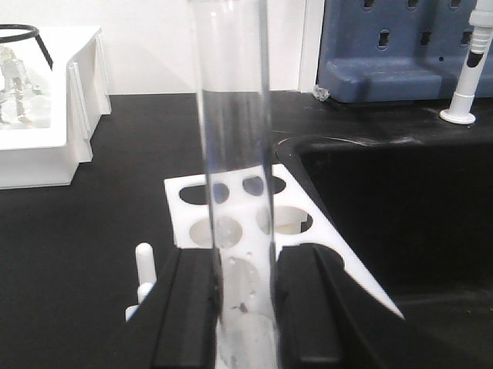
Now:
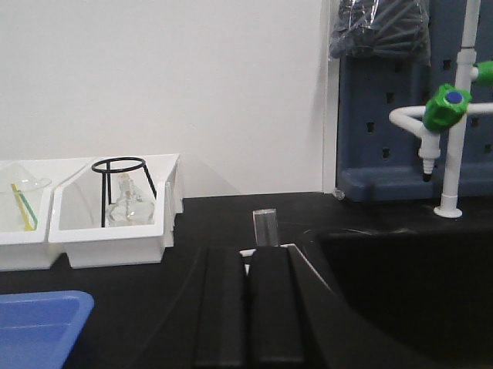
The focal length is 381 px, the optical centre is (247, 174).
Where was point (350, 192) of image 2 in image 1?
[339, 89]
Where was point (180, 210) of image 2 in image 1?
[107, 111]
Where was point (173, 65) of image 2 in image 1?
out of view
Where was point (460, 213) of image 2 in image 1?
[473, 119]
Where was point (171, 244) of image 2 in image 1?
[88, 158]
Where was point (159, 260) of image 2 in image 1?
[68, 182]
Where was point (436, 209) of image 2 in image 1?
[443, 113]
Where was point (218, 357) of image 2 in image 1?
on the gripper
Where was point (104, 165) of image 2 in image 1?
out of view
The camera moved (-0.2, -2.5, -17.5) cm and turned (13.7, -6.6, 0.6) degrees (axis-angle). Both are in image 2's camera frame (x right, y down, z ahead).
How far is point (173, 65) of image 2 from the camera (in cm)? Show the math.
Same point in image 1: out of view, so can't triangulate
Depth by eye ≈ 73.4 cm
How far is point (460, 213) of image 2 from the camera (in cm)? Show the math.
Same point in image 1: (473, 119)
Lens distortion: small
With the camera's turn undone = (473, 119) rotated by (-13.7, 6.6, -0.6) degrees = (535, 207)
Disparity in x = 535 − 460 = 75 px
Pixels from centre = 535 − 247 = 288 px
Depth = (focal length × move right − pixels from centre × move ahead) / disparity = (381 × (-0.2) − 288 × (-17.5)) / 75 = (-76.2 − (-5040)) / 75 = 4963.8 / 75 = 66.2 cm
